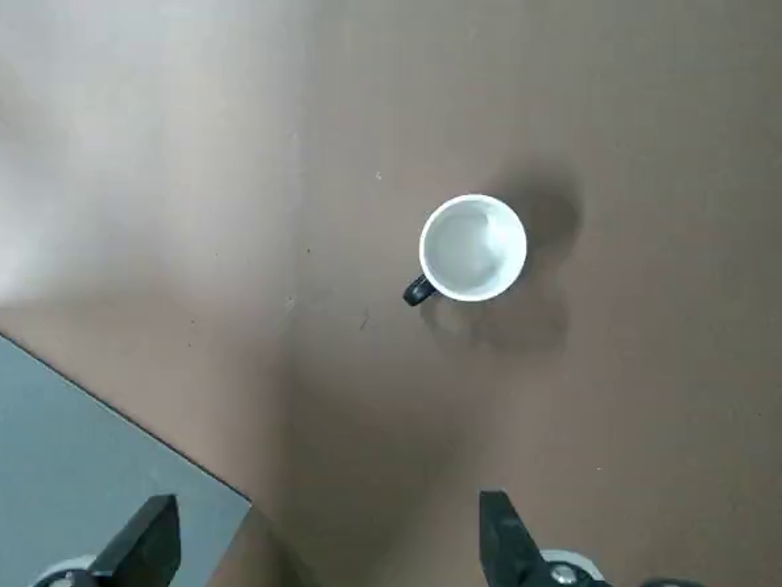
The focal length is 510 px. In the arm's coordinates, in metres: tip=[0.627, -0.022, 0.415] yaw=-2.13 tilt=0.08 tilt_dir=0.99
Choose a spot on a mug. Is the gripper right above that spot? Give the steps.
Mug: pixel (474, 249)
Spot straight below the gripper: (386, 326)
Offset right in the image ≈ 0.093 m
Offset up in the image ≈ 0.082 m
Image right, in the arm's axes = (cos(yaw), sin(yaw)) = (cos(-2.13), sin(-2.13)) = (-0.531, -0.848)
Image up, in the arm's axes = (-sin(yaw), cos(yaw)) = (0.848, -0.531)
Move = offset right * image right + offset up * image up = 0.093 * (-0.531, -0.848) + 0.082 * (0.848, -0.531) = (0.020, -0.122) m
Goal = tip + move = (0.627, -0.022) + (0.020, -0.122) = (0.647, -0.144) m
Distance to move = sqrt(0.020^2 + (-0.122)^2) = 0.124 m
Lined up (within 0.02 m)? 0.124 >= 0.02, so no
